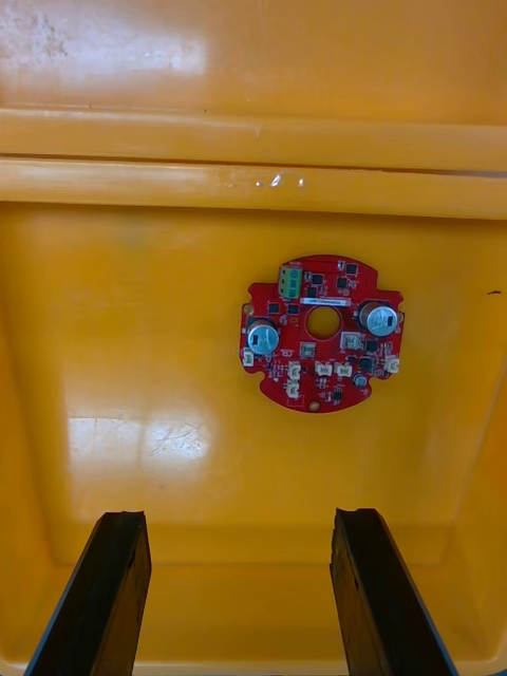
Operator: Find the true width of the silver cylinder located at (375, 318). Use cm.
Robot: roughly 1.9 centimetres
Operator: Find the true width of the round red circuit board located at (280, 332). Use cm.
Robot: roughly 9.0 centimetres
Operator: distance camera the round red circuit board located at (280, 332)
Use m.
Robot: roughly 0.229 metres
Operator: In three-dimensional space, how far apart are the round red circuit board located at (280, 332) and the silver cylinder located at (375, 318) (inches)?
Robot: roughly 2.0 inches
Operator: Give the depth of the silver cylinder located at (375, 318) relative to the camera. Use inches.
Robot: roughly 8.5 inches
